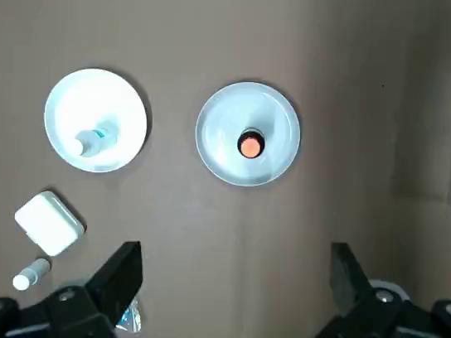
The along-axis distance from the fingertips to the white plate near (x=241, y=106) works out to 17in.
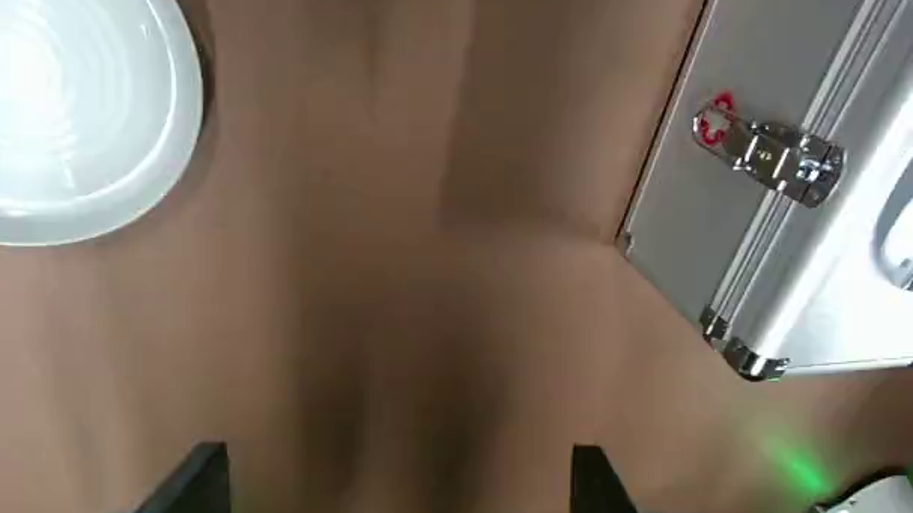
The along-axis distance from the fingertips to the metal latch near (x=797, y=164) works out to 6in.
